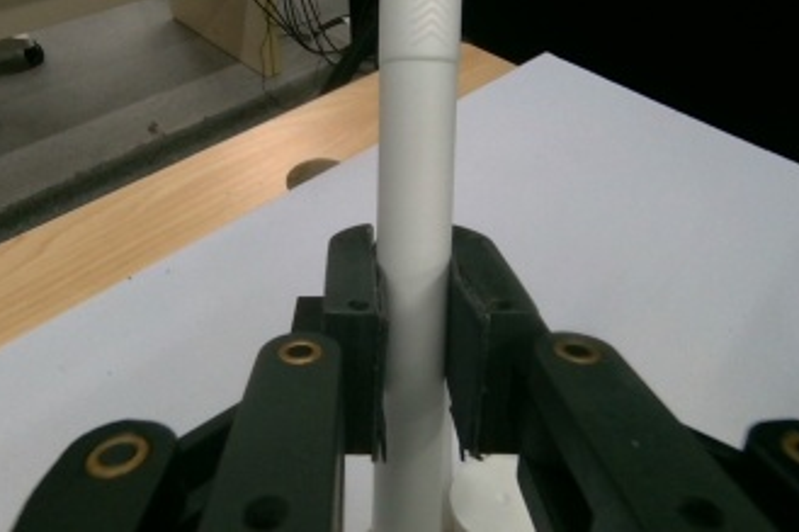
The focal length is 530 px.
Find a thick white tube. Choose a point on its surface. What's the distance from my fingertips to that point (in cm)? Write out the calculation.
Where the fingertips would meet: pixel (395, 275), depth ≈ 11.4 cm
Thick white tube: pixel (418, 15), depth ≈ 8.2 cm
Ahead = object depth - fingertip depth = 8.2 - 11.4 = -3.2 cm
Right of the fingertips ≈ 0.1 cm
Down from the fingertips ≈ -4.2 cm
Straight-line distance = √(ahead² + right² + down²) = √((-3.2)² + 0.1² + (-4.2)²) = 5.3 cm
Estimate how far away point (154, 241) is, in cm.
33.3
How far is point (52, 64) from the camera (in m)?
1.66
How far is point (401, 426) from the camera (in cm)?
9.5
